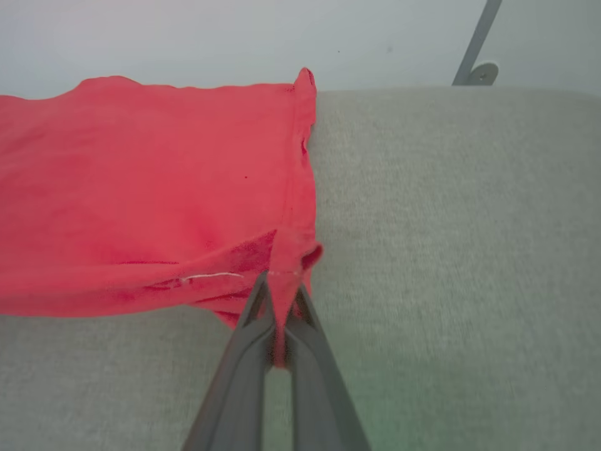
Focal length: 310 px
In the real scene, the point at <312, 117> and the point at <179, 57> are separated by 0.247 metres, point to point.
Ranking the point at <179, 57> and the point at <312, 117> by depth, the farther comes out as the point at <179, 57>.
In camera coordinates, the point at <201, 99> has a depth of 0.264 metres.
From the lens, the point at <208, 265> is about 0.164 metres away.
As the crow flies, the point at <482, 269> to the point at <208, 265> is 0.161 metres.
